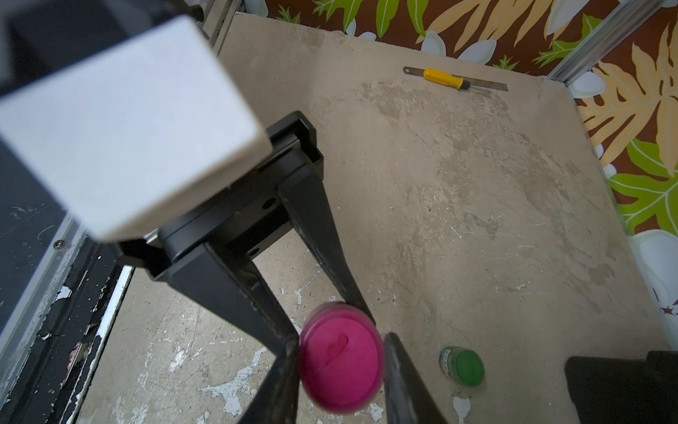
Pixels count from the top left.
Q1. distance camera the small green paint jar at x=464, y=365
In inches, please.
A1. 10.0

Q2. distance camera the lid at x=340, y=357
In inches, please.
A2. 3.5

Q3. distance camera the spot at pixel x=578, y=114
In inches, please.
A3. 19.9

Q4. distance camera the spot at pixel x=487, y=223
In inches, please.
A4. 14.4

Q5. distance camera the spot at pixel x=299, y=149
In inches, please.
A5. 5.0

